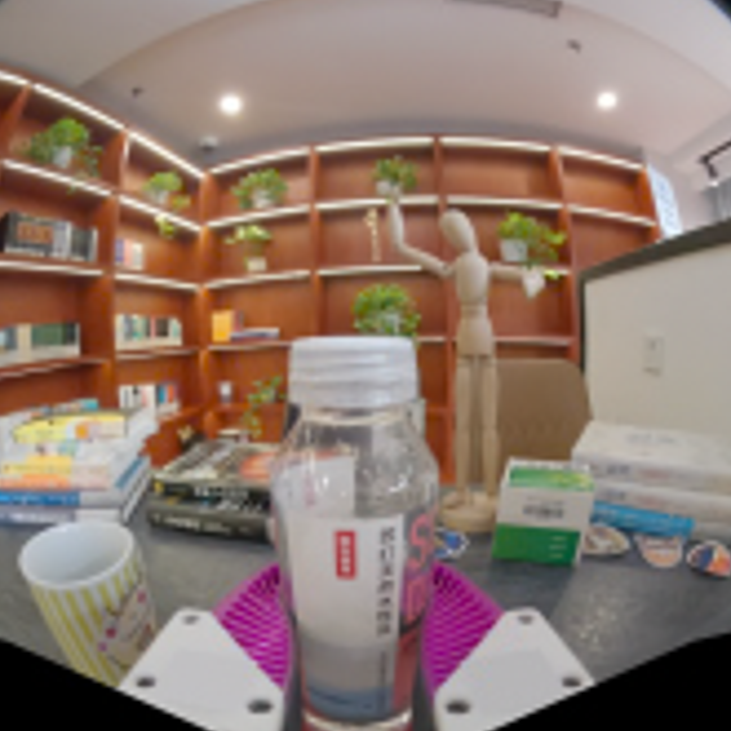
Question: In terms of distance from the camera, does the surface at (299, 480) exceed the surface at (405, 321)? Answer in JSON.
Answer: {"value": false}

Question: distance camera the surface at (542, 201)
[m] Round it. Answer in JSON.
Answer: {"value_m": 2.1}

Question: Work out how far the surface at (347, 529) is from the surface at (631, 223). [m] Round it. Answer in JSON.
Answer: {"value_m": 2.9}

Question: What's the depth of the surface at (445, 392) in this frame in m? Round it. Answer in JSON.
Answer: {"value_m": 2.4}

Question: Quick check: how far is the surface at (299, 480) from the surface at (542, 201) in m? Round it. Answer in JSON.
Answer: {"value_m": 2.5}

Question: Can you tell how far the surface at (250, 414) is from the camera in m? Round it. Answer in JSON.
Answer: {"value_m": 2.5}

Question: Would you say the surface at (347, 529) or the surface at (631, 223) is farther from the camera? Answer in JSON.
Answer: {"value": "surface at (631, 223)"}

